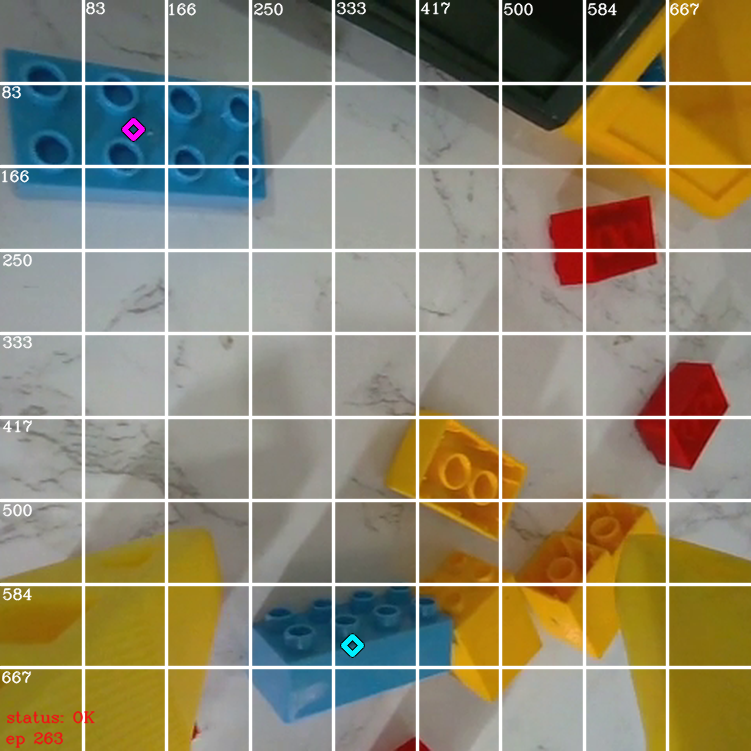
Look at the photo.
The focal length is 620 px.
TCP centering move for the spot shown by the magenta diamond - Left 7.5 cm, up 5.0 cm.
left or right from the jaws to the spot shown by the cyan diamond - Left.
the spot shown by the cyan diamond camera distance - 19.3 cm.
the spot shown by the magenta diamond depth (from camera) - 15.8 cm.
